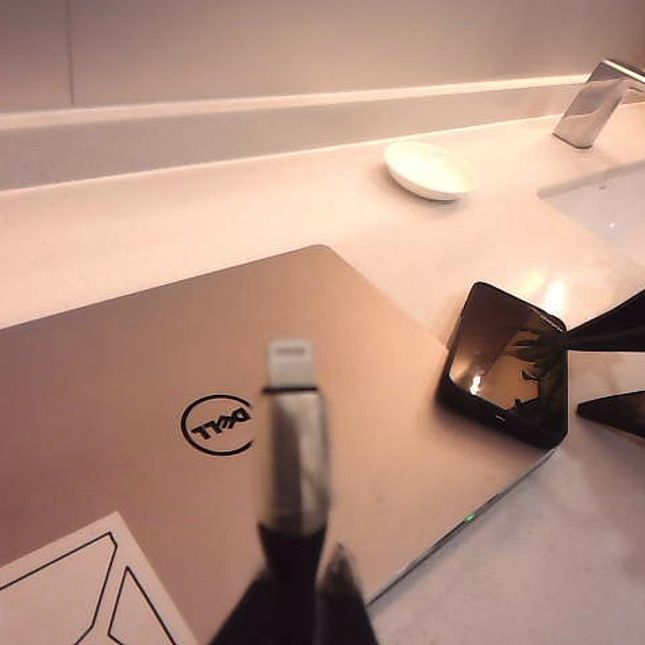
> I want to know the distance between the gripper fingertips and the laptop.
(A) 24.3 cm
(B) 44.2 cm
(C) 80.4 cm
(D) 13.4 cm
(A)
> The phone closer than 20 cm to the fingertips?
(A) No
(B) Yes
(A)
